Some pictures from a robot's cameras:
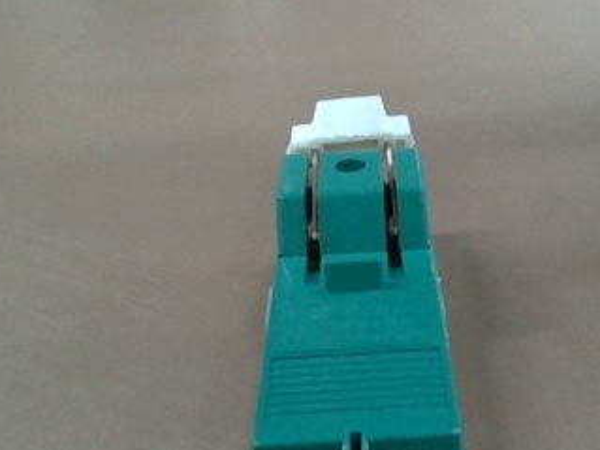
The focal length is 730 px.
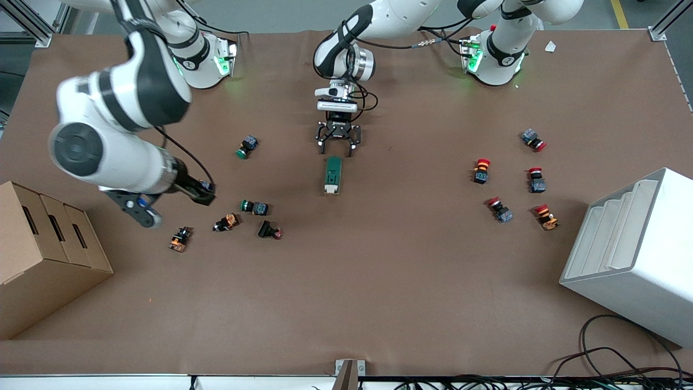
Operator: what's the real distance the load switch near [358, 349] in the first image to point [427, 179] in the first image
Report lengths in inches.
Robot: 5.9 inches
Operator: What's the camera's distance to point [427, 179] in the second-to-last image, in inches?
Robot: 11.8 inches
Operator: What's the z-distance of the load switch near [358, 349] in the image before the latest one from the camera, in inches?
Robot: 6.5 inches
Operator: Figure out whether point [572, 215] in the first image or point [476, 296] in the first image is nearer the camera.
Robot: point [476, 296] in the first image
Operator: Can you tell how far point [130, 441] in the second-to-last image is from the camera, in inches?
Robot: 7.5 inches
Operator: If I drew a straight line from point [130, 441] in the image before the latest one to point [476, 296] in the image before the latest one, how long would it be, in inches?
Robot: 4.4 inches
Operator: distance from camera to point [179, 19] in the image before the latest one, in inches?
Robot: 22.1 inches
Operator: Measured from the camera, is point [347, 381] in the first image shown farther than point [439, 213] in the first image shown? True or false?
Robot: false
